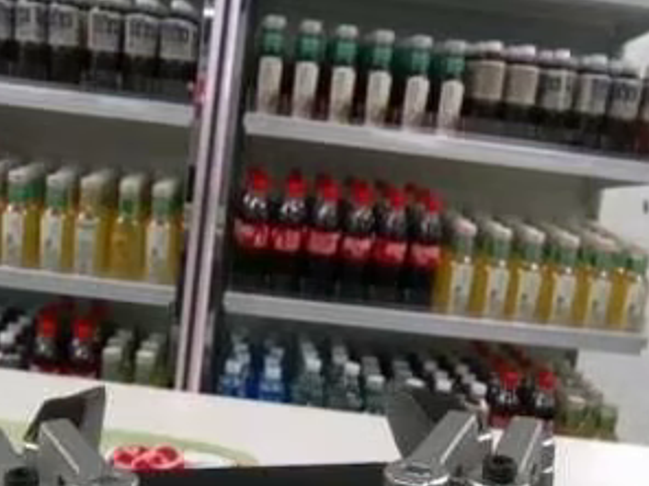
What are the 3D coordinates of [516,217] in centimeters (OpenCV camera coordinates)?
(44.3, -5.6, 174.6)

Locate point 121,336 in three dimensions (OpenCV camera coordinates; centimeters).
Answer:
(-44.8, 20.5, 156.0)

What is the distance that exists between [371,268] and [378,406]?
0.927ft

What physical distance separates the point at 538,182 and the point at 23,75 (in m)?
1.211

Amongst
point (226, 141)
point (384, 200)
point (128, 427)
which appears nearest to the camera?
point (128, 427)

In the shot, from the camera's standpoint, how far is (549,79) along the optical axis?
4.971 ft

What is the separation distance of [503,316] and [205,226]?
641 mm

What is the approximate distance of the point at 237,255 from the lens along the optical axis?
1461mm

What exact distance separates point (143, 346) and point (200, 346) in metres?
0.209

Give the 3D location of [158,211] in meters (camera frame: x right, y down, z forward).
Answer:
(-0.333, -0.063, 1.440)

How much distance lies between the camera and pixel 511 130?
1.543 metres

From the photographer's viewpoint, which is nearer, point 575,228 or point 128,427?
point 128,427

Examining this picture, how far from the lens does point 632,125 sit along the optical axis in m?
1.556

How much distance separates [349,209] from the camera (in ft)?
4.903

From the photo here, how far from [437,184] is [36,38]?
0.962 metres

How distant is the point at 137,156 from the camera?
1.719 meters

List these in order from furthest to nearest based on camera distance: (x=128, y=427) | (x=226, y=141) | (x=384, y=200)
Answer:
(x=384, y=200) → (x=226, y=141) → (x=128, y=427)

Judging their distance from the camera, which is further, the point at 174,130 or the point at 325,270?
the point at 174,130

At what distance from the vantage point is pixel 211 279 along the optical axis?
4.432 feet

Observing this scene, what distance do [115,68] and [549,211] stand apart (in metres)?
1.091

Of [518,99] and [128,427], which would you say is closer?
[128,427]

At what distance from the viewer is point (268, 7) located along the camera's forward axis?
5.340 feet

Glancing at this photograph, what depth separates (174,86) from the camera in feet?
4.843
